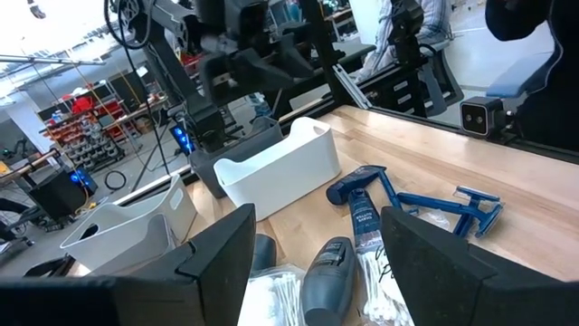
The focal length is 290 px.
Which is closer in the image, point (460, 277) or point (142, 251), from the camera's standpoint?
point (460, 277)

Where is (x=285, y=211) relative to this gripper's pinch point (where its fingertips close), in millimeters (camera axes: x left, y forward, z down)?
(20, 332, 50)

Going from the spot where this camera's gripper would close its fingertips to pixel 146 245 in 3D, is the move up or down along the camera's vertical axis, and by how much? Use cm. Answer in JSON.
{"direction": "down", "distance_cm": 10.3}

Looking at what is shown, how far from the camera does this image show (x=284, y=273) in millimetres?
296

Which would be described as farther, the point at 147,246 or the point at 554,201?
the point at 147,246

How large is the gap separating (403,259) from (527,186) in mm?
294

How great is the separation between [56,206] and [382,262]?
12.311 ft

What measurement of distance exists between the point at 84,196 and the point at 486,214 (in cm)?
395.8

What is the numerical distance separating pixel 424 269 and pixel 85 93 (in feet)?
14.307

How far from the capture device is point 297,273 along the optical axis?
291 mm

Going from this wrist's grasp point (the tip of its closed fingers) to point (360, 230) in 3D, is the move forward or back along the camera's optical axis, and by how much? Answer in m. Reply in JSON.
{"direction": "forward", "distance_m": 0.193}

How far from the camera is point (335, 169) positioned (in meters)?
0.463

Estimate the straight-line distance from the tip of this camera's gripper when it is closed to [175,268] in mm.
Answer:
60

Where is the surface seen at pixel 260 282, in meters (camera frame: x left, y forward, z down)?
(0.033, 0.298, 0.119)

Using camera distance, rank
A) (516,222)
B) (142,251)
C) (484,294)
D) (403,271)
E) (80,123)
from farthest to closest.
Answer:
1. (80,123)
2. (142,251)
3. (516,222)
4. (403,271)
5. (484,294)

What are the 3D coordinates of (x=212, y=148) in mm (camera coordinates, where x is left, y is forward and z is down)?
(169, 621, -37)

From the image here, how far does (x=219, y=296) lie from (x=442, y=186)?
34.5 centimetres

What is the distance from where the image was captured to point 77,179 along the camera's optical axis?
326.9 cm

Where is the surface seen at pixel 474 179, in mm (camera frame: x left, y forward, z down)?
(-212, 339, 16)

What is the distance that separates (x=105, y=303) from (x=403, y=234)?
0.078m

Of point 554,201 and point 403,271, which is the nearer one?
point 403,271

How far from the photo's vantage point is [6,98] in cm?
338.2

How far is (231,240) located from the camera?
0.078 m

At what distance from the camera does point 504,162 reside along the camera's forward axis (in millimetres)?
345

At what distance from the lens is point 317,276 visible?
10.22 inches

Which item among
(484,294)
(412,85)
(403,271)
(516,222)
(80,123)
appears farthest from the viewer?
(80,123)

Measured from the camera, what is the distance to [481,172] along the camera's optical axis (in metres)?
0.344
